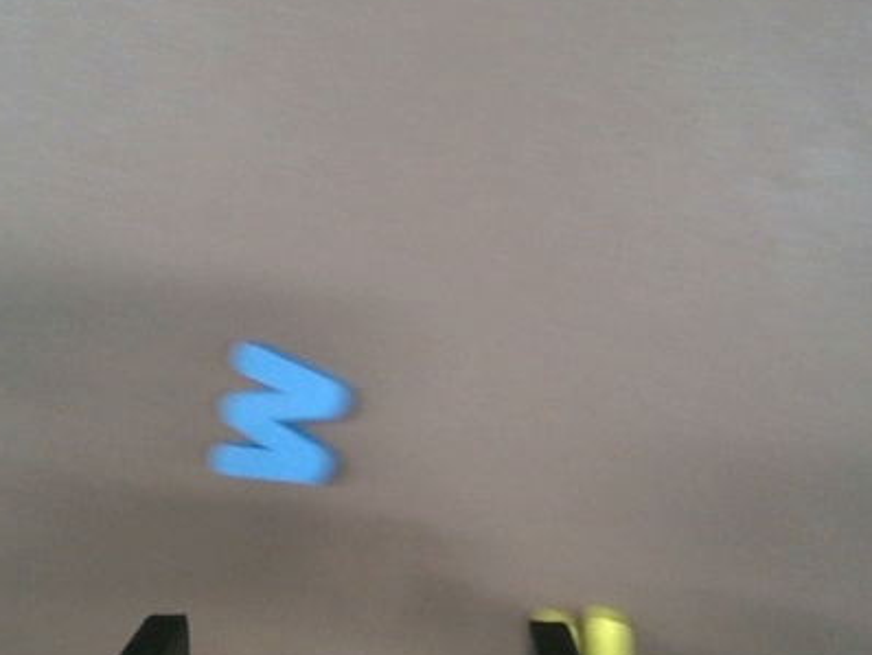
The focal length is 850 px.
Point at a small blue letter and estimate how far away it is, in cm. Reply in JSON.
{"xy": [283, 452], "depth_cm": 23.6}
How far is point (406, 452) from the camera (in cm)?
23.9
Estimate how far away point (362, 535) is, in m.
0.244
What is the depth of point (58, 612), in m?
0.257
